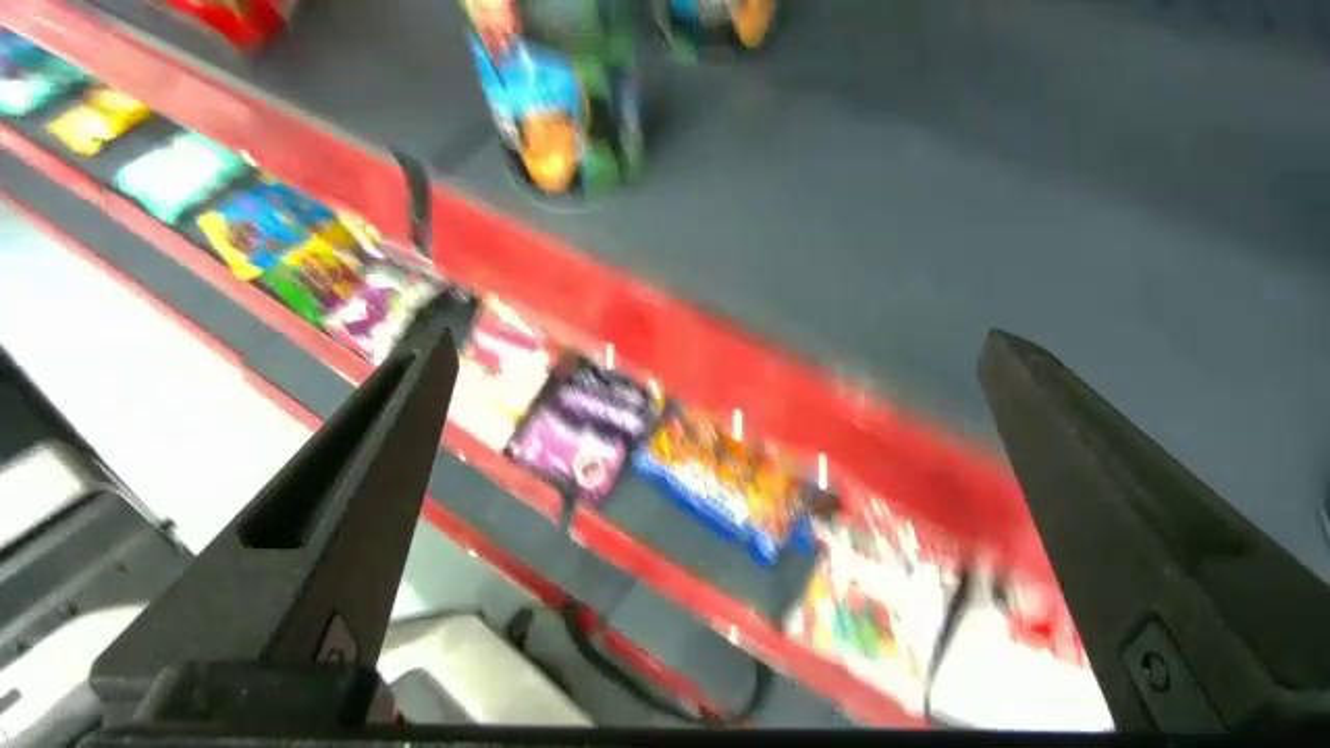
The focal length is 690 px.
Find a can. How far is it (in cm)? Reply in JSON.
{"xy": [551, 44], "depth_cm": 23.6}
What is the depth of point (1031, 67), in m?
0.347
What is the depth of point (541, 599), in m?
1.045
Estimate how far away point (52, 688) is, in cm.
33.9
